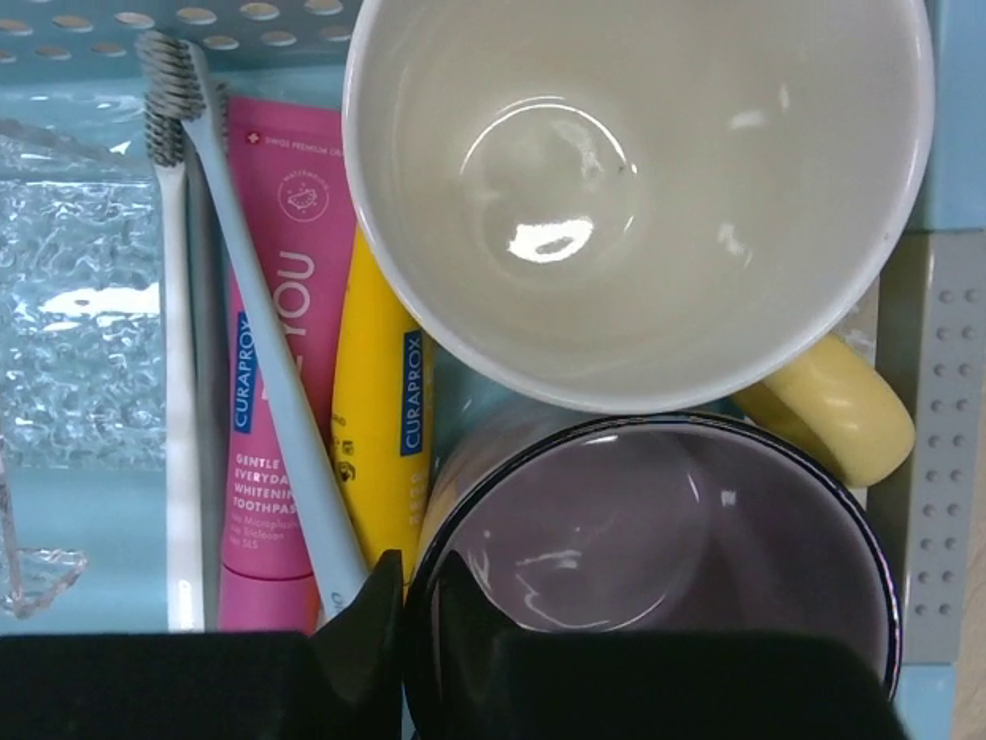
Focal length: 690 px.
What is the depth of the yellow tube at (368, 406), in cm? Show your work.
Actual size ~ 2.5 cm
Endpoints: (332, 405), (430, 409)
Size in the image = sqrt((430 - 332)**2 + (409 - 405)**2) = 98 px
Distance = focal length * actual size / size in the image = 690 * 2.5 / 98 = 17.6 cm
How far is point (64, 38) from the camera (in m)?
0.166
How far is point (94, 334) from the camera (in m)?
0.208
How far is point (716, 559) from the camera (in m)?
0.147
